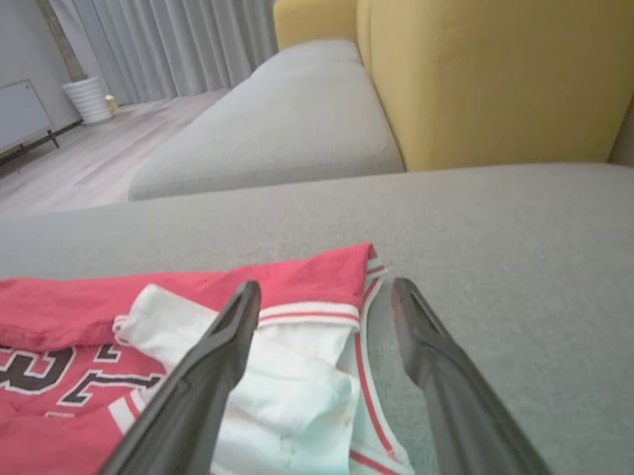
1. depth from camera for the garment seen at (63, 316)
~24.2 cm
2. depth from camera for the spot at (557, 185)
~35.1 cm
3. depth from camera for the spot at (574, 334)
~19.0 cm
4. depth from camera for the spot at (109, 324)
~22.2 cm
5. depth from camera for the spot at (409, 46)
~55.2 cm
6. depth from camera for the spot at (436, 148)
~53.0 cm
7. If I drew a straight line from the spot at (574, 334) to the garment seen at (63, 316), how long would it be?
~35.7 cm
